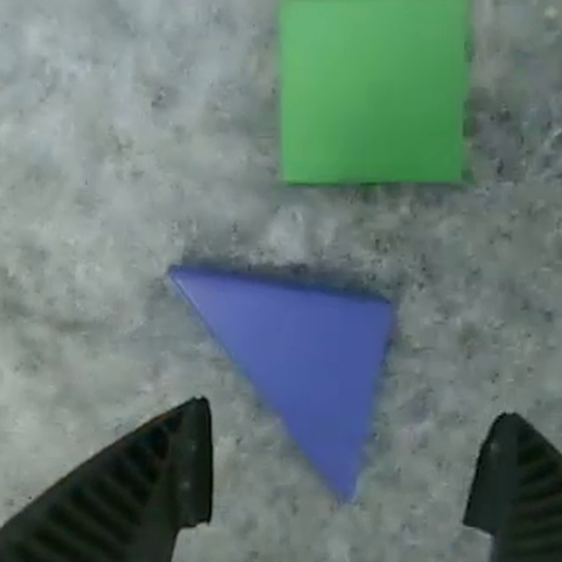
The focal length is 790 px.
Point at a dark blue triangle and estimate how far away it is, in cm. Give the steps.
Pixel: (299, 353)
Opposite edges: (254, 388), (376, 294)
Size in the image = √((376 − 254)² + (388 − 294)²) = 154 px
True size ≈ 3.4 cm
Depth = focal length × true size / size in the image = 790 × 3.4 / 154 = 17.4 cm
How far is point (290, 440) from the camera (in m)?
0.186
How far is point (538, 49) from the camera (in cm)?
16.2
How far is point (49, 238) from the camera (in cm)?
17.2
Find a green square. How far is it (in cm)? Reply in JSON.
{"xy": [376, 84], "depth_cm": 15.5}
